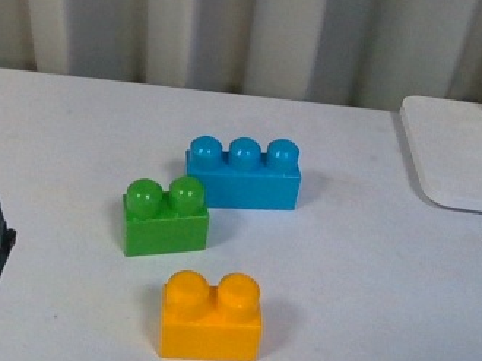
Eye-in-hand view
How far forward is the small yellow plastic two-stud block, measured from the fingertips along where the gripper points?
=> 17 cm
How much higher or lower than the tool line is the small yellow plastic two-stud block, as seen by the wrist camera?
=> Down: 23 cm
